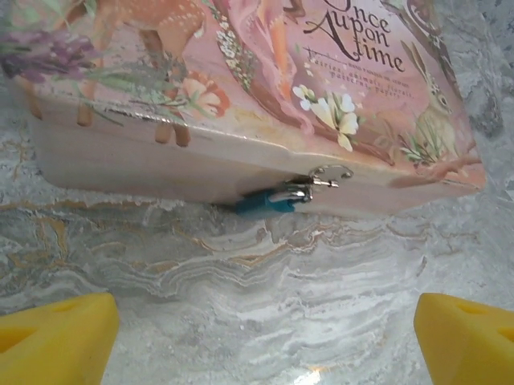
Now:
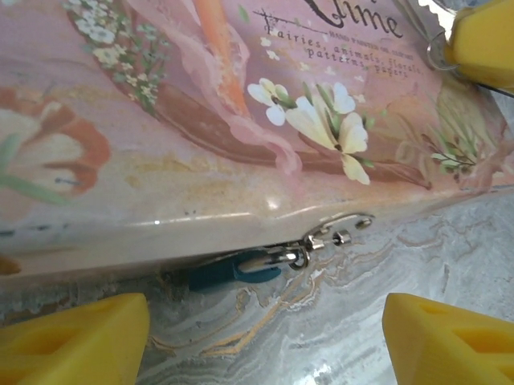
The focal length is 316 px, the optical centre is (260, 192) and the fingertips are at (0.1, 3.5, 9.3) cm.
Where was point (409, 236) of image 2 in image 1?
[397, 227]
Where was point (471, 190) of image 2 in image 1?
[426, 176]
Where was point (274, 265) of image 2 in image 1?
[290, 197]
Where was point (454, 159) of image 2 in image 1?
[418, 154]
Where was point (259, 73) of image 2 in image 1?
[300, 81]
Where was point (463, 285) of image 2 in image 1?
[436, 276]
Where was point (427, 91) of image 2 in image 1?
[413, 109]
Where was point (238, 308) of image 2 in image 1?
[257, 238]
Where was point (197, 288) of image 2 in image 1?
[239, 210]
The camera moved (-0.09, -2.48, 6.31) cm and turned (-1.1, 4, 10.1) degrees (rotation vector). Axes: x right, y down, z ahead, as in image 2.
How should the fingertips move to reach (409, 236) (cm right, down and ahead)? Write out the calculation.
In image 1: (397, 227)
Lens distortion: small
Corrected for the turn = (397, 227) rotated by (1.1, -4, -10.1) degrees = (375, 198)
Shift in y = 198 − 236 = -38 px
Pixels from centre = 198 − 192 = 6 px
Depth = (focal length × move down − pixels from centre × move ahead) / shift = (316 × (-2.48) − 6 × 6.31) / (-38) = (-783.68 − 37.86) / (-38) = -821.54 / (-38) = 21.6 cm
Right of the camera = (x − centre x) × depth / focal length = (409 − 260) × 21.6 / 316 = 10.2 cm
Down from the camera = (y − centre y) × depth / focal length = (236 − 192) × 21.6 / 316 = 3.0 cm
Offset = (right, down, depth) − fingertips = (10.2, 3.0, 21.6) − (0.1, 3.5, 9.3) = (10.1, -0.5, 12.3) cm
Would closing now pinch that exact spot? no
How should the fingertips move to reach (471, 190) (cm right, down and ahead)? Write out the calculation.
In image 1: (426, 176)
Lens distortion: small
Corrected for the turn = (426, 176) rotated by (1.1, -4, -10.1) degrees = (394, 144)
Shift in x = 394 − 471 = -77 px
Pixels from centre = 394 − 260 = 134 px
Depth = (focal length × move right − pixels from centre × move ahead) / shift = (316 × (-0.09) − 134 × 6.31) / (-77) = (-28.44 − 845.54) / (-77) = -873.98 / (-77) = 11.4 cm
Right of the camera = (x − centre x) × depth / focal length = (471 − 260) × 11.4 / 316 = 7.6 cm
Down from the camera = (y − centre y) × depth / focal length = (190 − 192) × 11.4 / 316 = -0.1 cm
Offset = (right, down, depth) − fingertips = (7.6, -0.1, 11.4) − (0.1, 3.5, 9.3) = (7.5, -3.6, 2.1) cm
Would closing now pinch that exact spot? no
